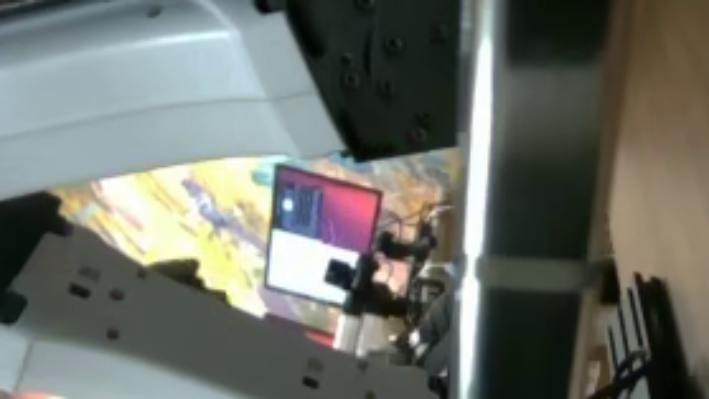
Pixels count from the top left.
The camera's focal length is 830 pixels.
Tell me if the surface at [227, 318] is nearer to the camera than 28 cm.
Nope

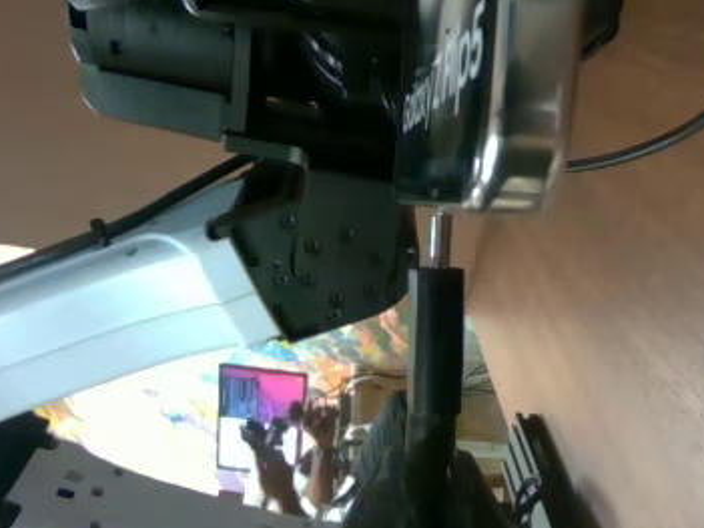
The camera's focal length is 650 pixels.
Tell me if the surface at [690, 185] is nearer to the camera than 60 cm.
Yep

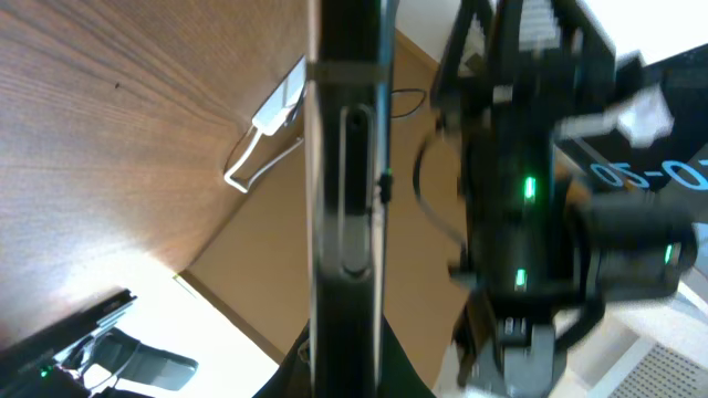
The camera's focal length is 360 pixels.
Tell me if the phone at [349, 189] is nearer to the camera than 3 cm.
Nope

